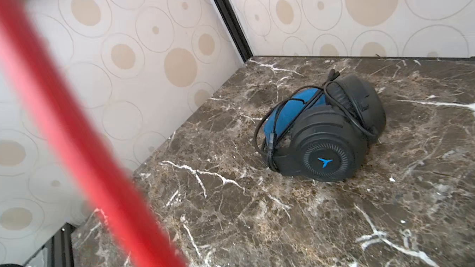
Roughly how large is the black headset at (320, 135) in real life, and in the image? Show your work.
Physical span ~ 17.1 cm
Edge pixels: (274, 171), (376, 93)
Apparent span = sqrt((376 - 274)**2 + (171 - 93)**2) = 128 px
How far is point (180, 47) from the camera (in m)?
0.706
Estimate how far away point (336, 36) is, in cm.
55.6
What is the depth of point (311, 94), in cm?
42.6
